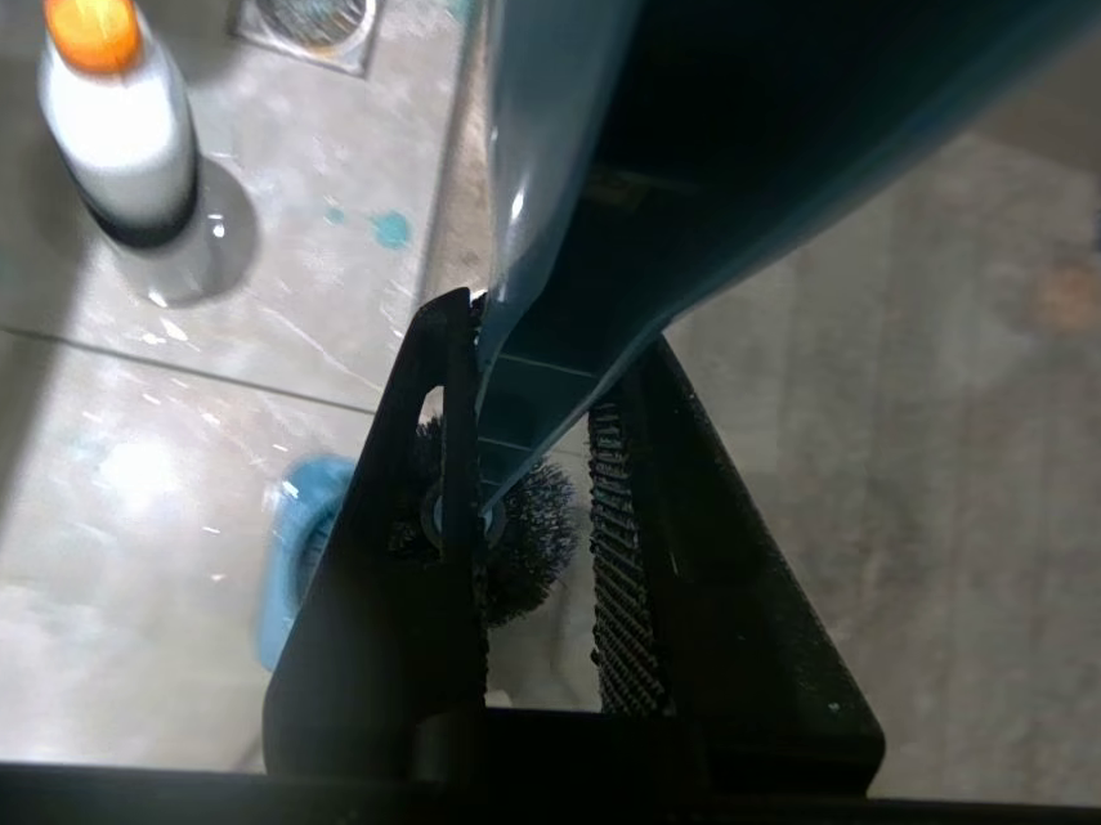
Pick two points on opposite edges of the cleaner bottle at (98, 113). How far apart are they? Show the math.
Real size ≈ 5.6 cm
Endpoints: (52, 136), (180, 74)
Size in the image = √((180 - 52)² + (136 - 74)²) = 142 px
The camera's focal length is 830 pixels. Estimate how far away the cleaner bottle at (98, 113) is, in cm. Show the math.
Distance from the camera = focal length · real size / size in the image = 830 · 5.6 / 142 = 32.7 cm
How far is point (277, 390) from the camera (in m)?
0.56
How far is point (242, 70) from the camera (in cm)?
57.9
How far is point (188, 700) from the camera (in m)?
0.52
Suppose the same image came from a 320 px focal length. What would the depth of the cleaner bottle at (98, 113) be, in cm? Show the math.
Distance from the camera = focal length · real size / size in the image = 320 · 5.6 / 142 = 12.6 cm
